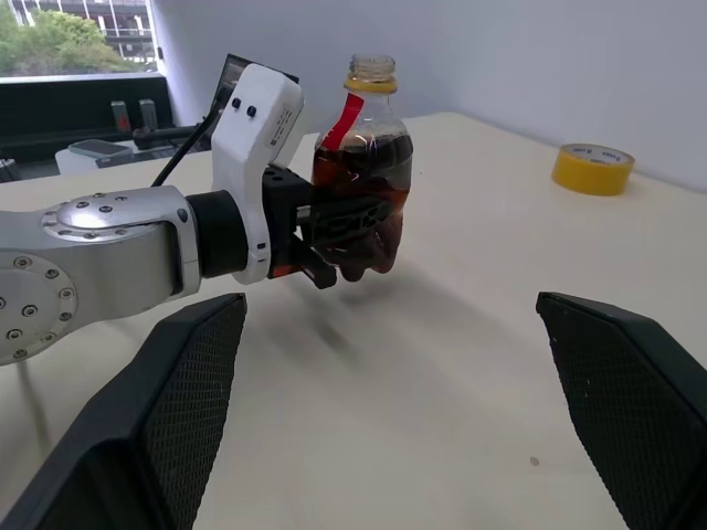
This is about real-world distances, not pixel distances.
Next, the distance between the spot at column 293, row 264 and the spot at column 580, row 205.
Approximately 41.9 centimetres.
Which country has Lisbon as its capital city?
Portugal
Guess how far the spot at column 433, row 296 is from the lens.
36.6 centimetres.
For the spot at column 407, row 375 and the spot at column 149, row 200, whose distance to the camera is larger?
The spot at column 407, row 375 sits farther back.
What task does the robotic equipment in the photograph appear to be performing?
Holding or handing over a bottle
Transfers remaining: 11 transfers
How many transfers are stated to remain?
There are 11 transfers remaining.
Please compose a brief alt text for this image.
A robotic arm grips a bottle of dark liquid over a pale table, seen from between two black gripper fingers.
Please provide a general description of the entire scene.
A robotic arm reaches in from the left and grips a clear plastic bottle of dark liquid above a pale tabletop. A roll of yellow tape rests on the table to the right, and two black gripper fingers frame the foreground. A plain wall stands behind the table, and greenery and a building are visible through a window at the upper left.
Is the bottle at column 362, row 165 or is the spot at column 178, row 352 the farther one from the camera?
The bottle at column 362, row 165 is the more distant one.
